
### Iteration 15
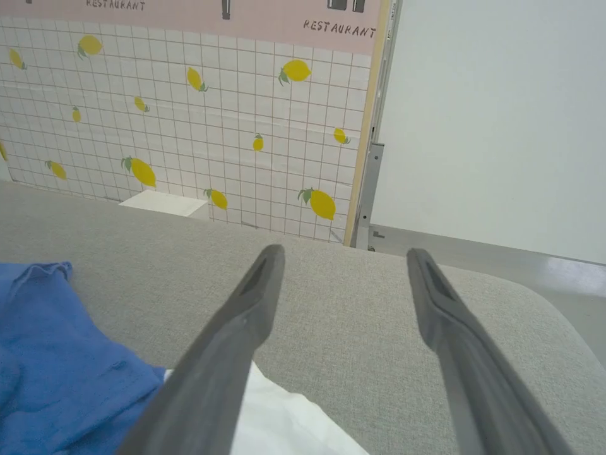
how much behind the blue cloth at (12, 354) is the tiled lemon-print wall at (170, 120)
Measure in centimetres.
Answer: Roughly 73.7 centimeters.
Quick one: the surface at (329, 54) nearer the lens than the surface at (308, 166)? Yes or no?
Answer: yes

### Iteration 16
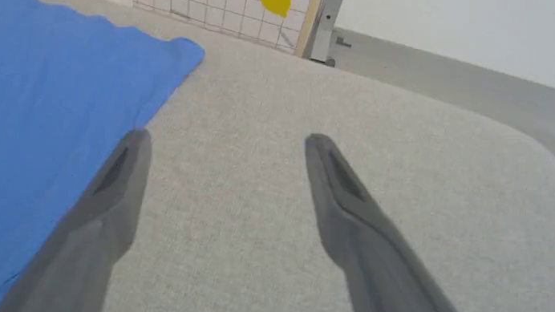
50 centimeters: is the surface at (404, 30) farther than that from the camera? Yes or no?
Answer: yes
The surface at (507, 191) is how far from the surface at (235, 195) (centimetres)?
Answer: I get 23.5 centimeters.
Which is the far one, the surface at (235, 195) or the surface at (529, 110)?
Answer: The surface at (529, 110), it's more distant.
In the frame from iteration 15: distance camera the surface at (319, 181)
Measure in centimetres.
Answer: 91.7 centimeters from the camera.
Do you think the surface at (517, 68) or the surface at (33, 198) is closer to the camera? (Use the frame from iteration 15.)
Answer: Looks like the surface at (33, 198).
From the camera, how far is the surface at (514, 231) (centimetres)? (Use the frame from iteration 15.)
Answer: Roughly 101.4 centimeters.
